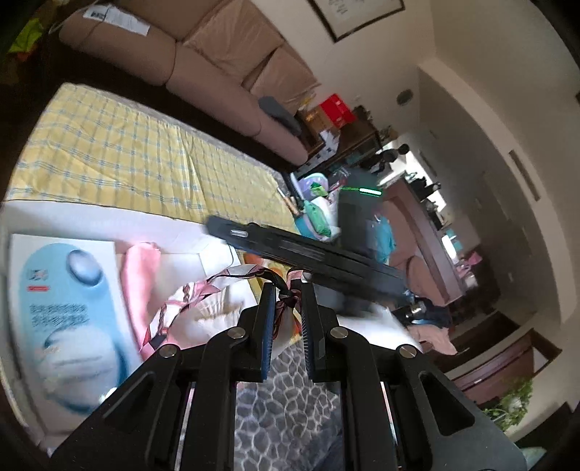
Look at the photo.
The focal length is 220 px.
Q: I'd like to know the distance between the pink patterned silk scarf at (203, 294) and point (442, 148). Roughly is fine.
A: 4.6 m
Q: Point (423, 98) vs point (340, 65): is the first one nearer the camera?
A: no
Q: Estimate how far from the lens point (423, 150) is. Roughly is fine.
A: 4.0 m
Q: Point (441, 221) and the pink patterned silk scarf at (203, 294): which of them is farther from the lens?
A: point (441, 221)
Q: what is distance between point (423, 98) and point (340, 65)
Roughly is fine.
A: 1.8 m
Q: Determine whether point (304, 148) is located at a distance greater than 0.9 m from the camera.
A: yes
